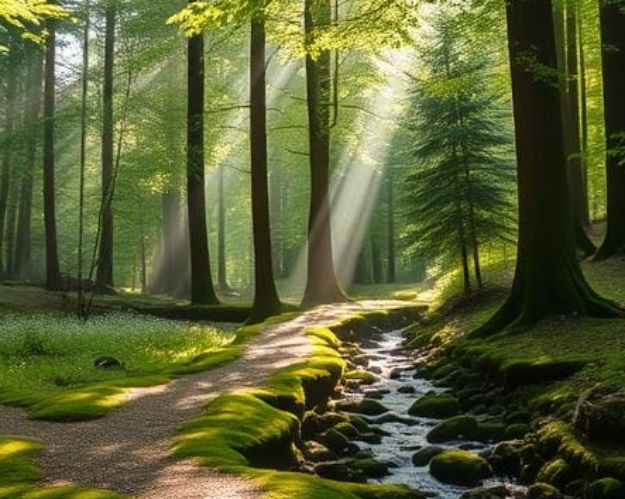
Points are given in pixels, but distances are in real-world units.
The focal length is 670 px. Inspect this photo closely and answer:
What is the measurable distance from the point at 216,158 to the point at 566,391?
1664cm

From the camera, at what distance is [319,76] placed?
1916 cm

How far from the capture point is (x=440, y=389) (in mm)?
10437

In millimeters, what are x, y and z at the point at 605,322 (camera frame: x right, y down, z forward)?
(4127, 980, 9741)

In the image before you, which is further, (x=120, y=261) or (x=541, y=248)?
(x=120, y=261)

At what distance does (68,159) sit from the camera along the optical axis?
36010 millimetres

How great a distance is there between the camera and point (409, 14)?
719cm

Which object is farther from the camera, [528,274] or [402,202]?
[402,202]

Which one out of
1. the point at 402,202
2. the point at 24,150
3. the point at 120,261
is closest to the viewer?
the point at 402,202

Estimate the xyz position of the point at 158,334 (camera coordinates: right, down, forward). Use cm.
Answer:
(-327, 176, 1431)

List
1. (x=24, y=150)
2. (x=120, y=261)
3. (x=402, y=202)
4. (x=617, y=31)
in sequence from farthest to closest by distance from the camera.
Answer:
(x=120, y=261), (x=24, y=150), (x=402, y=202), (x=617, y=31)

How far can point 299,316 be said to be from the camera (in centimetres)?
1743

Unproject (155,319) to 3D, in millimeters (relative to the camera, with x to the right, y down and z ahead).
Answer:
(-4210, 1805, 18047)

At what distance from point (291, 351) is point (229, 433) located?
17.3 ft

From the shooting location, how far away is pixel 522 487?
6601 mm

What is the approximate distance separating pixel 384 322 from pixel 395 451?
443 inches

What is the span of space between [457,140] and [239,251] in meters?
39.4

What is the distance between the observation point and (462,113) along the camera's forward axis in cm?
1508

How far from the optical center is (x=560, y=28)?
1801 centimetres

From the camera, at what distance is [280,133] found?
33.8 metres

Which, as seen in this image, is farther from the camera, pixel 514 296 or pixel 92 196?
pixel 92 196

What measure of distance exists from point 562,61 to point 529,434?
13231mm

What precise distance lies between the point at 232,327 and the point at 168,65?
48.9 ft
